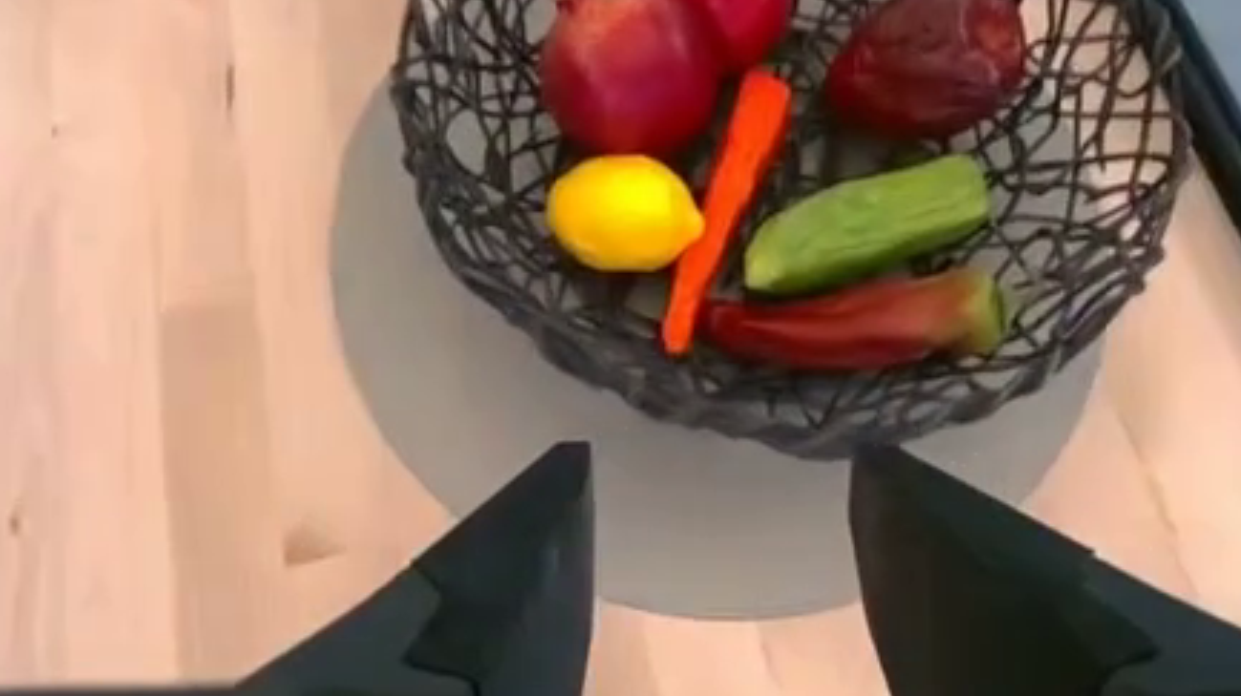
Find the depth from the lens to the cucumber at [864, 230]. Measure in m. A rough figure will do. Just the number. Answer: 0.40
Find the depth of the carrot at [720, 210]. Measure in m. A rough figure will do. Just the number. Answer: 0.42
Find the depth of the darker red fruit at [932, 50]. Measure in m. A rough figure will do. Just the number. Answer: 0.40
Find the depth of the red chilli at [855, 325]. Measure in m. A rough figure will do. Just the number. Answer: 0.39
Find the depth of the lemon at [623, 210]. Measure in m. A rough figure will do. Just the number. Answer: 0.39
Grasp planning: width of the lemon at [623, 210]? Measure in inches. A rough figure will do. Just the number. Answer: 3
